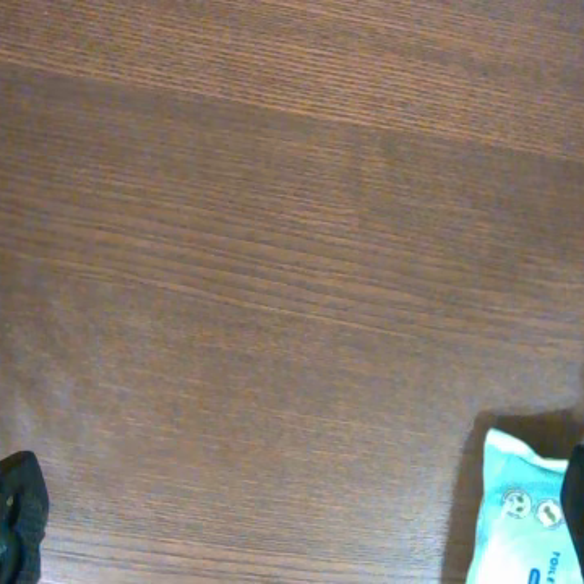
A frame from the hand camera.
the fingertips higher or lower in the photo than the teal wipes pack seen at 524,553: higher
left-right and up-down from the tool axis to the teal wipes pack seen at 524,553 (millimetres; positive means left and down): -109, 161
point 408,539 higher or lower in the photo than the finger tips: lower
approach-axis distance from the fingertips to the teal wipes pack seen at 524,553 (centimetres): 11
